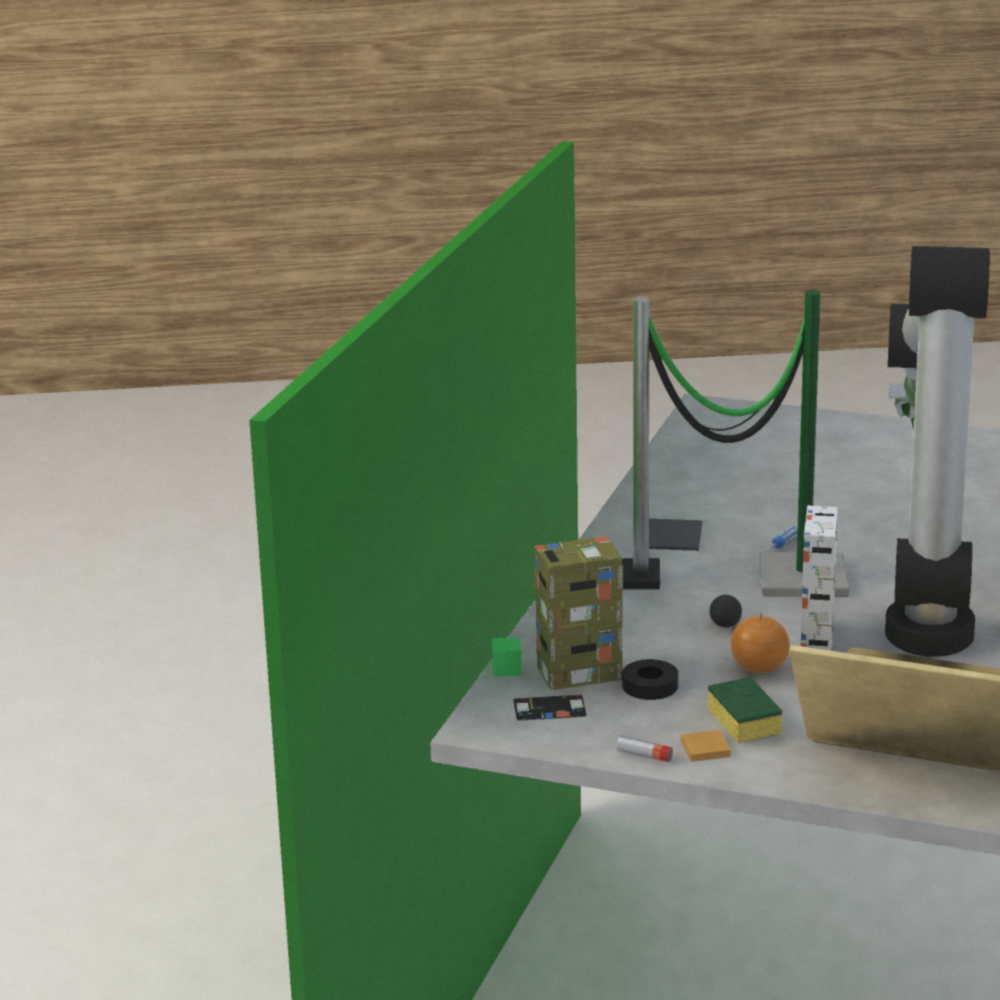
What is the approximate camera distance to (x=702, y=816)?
4.28 metres

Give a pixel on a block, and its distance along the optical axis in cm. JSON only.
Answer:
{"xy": [506, 657], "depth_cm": 302.7}

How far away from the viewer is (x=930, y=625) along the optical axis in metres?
3.06

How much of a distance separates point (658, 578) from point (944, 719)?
59.9 cm

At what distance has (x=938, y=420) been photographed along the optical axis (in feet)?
9.77

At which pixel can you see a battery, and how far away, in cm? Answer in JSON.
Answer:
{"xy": [644, 748], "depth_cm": 284.3}

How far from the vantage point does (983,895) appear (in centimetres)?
403.4

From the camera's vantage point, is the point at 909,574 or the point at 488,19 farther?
the point at 488,19

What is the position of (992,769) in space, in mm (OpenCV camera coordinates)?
(572, 313, 2805)

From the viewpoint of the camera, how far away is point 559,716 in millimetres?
2942

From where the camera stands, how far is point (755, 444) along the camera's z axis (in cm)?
367.8

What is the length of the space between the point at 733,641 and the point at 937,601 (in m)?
0.27

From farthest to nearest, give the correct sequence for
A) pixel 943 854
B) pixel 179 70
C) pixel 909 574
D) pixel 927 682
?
pixel 179 70 > pixel 943 854 > pixel 909 574 > pixel 927 682

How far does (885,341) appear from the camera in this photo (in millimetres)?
6298

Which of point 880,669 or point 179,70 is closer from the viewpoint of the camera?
point 880,669

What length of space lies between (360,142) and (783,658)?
3.21 m

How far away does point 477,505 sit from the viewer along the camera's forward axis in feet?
11.61

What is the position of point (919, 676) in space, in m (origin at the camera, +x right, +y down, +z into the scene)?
(0.464, 0.195, 2.671)

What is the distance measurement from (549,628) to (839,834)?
4.661ft
